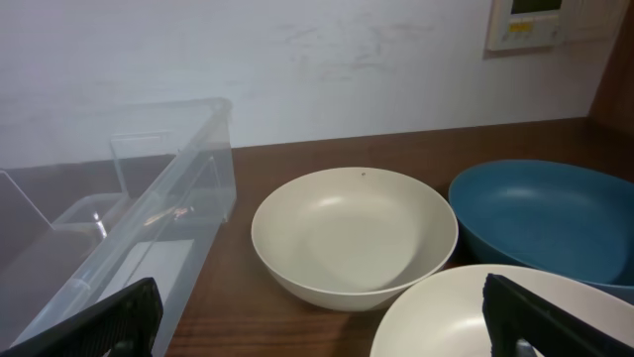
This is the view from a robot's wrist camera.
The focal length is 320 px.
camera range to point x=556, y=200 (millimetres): 377
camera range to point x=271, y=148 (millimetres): 604
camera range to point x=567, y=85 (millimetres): 588
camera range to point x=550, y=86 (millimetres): 588
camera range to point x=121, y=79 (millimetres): 556
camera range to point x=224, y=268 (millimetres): 342
